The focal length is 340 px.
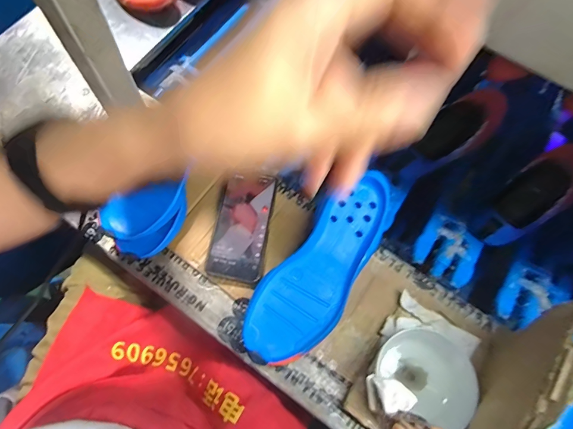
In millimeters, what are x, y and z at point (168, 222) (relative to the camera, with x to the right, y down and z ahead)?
(-162, 11, 451)

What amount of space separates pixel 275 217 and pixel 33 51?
56.2cm

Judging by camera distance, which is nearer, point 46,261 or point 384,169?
point 384,169

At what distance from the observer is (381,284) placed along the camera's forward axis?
48.5cm

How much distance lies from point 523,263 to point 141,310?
0.609 m

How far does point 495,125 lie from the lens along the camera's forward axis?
0.621 meters

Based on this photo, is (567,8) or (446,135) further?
(446,135)

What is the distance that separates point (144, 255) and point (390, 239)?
520 mm

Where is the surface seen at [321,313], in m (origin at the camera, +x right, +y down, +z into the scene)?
(0.041, 0.122, 0.424)

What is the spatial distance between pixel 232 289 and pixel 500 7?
1.282 feet

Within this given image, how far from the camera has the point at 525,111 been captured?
60.6 centimetres

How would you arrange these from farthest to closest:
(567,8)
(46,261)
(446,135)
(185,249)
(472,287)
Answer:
(46,261) > (472,287) > (446,135) > (185,249) > (567,8)

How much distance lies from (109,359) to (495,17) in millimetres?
570

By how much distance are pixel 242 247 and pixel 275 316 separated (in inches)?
4.20

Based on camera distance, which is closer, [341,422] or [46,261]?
[341,422]

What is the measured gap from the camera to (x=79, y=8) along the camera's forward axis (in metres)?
0.294

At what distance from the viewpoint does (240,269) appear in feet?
1.499

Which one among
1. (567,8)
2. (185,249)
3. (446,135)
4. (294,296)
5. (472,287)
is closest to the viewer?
(567,8)

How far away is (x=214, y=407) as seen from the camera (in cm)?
45.4

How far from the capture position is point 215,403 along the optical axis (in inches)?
17.99

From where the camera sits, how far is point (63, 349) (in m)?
0.457

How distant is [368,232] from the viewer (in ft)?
1.439

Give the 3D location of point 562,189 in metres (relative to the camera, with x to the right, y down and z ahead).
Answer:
(0.394, -0.035, 0.525)
